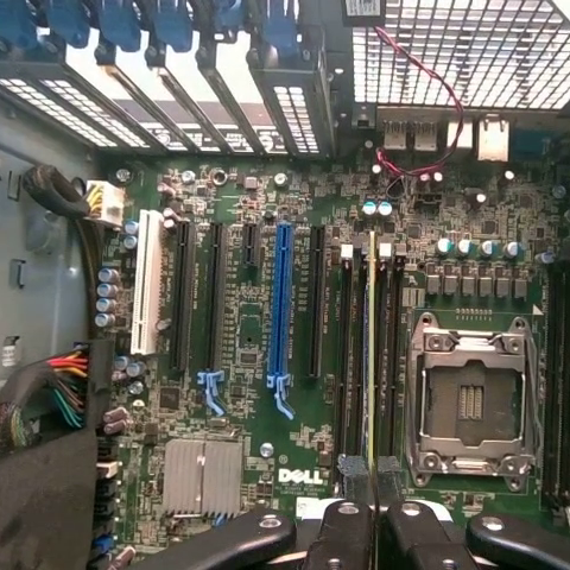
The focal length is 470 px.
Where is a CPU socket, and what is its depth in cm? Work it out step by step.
Pixel: (468, 398)
Opposite edges: (470, 474), (477, 332)
Span in the image = sqrt((477 - 470)^2 + (474 - 332)^2) = 142 px
True span ≈ 8.4 cm
Depth = focal length * true span / span in the image = 470 * 8.4 / 142 = 27.8 cm
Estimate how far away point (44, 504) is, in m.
0.220
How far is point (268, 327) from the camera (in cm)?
28.8
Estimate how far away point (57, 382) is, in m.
0.244
